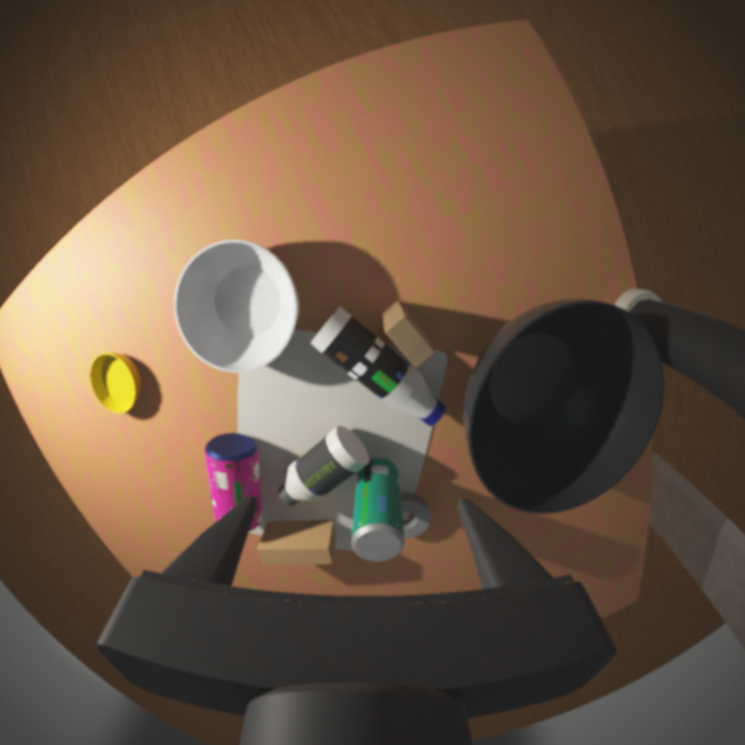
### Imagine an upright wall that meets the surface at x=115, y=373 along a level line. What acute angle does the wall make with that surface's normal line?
0 degrees

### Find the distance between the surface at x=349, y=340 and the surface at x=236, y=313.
142 mm

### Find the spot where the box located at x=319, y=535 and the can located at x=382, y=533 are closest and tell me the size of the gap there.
75 mm

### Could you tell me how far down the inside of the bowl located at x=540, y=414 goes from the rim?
114 mm

